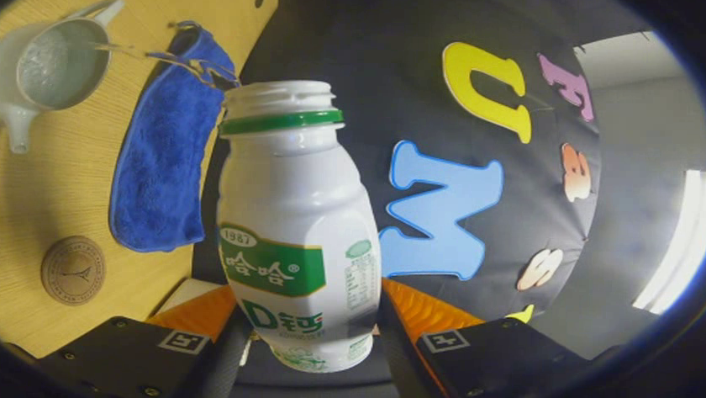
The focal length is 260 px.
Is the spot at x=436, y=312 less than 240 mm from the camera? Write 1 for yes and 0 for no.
1
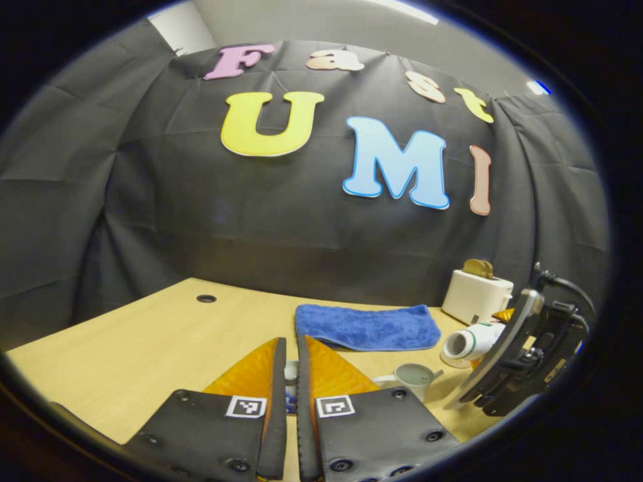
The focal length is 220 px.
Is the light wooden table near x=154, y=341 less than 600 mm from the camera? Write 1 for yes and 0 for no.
1
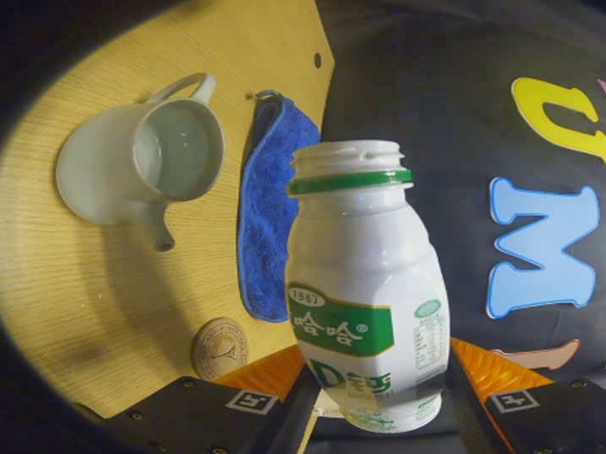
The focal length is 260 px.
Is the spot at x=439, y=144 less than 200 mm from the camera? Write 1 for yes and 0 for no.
0
